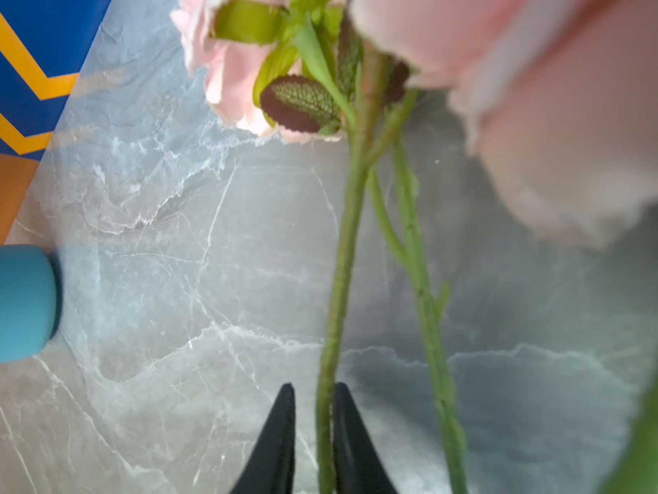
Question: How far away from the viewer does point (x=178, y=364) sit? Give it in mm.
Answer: Looks like 158 millimeters.

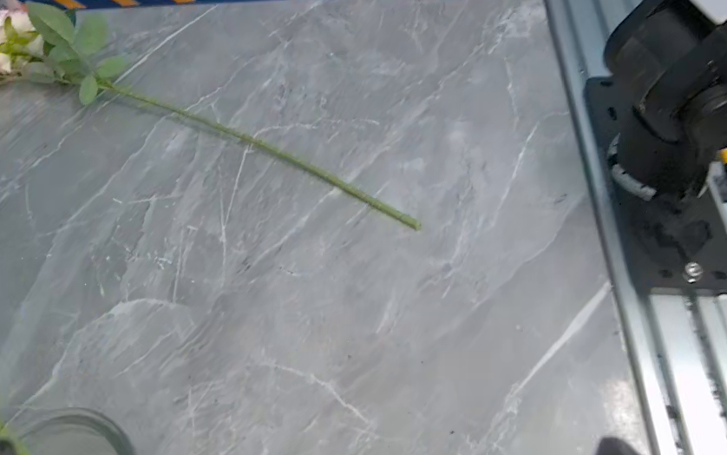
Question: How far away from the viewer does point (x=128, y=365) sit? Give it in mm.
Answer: Looks like 435 millimeters.

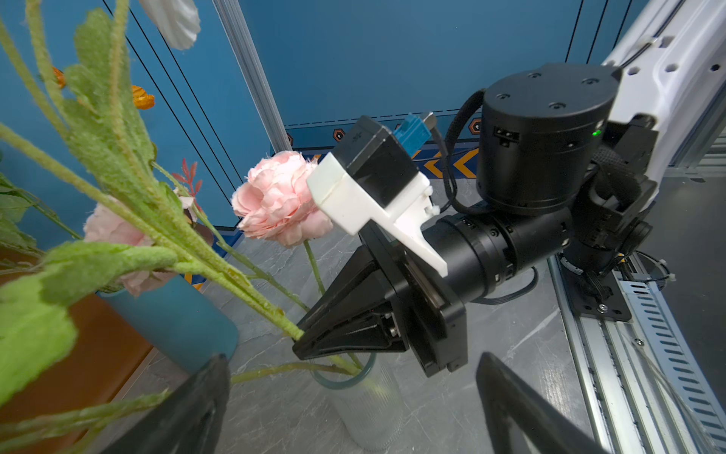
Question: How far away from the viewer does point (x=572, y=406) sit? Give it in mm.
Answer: Looks like 323 millimeters.

